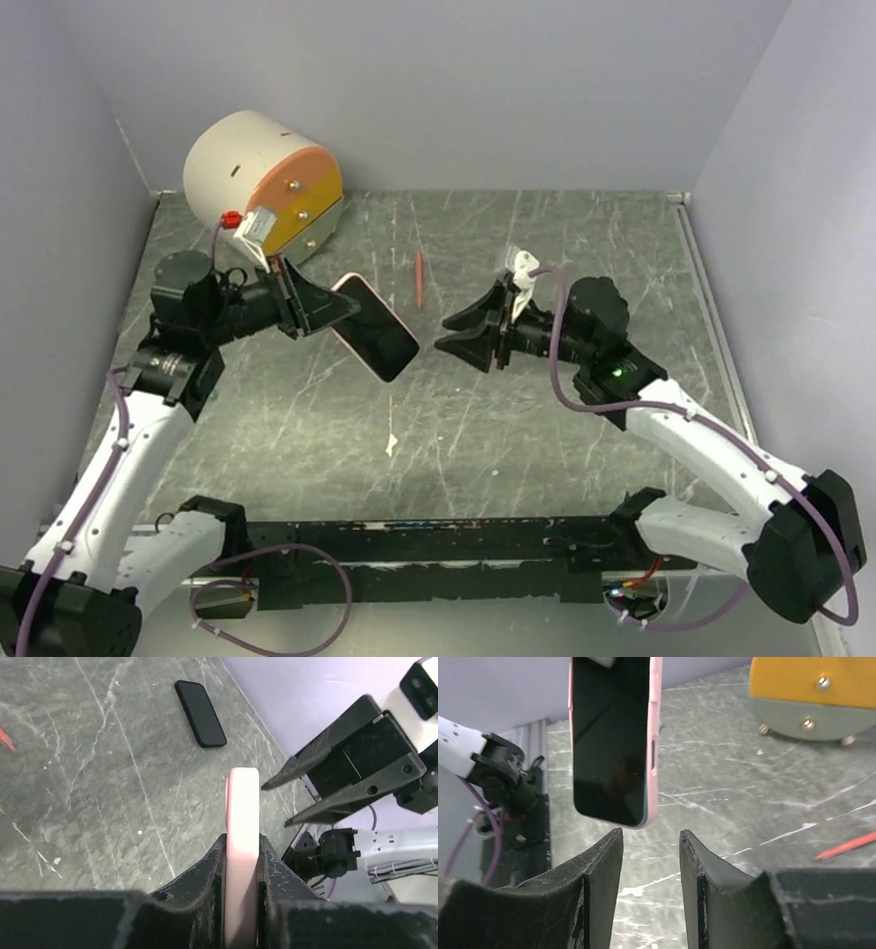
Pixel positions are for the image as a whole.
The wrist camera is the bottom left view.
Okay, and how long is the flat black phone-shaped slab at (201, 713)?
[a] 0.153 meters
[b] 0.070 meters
a

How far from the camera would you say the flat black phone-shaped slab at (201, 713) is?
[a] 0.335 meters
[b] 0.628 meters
b

